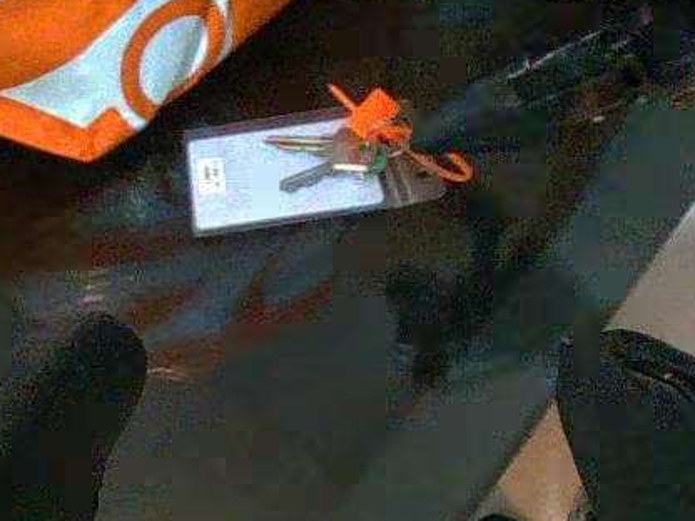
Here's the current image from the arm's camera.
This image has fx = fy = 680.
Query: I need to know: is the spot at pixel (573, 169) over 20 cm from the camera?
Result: yes
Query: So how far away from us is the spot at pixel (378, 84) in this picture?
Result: about 34.4 cm
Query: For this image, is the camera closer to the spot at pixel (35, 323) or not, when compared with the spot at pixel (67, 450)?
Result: no
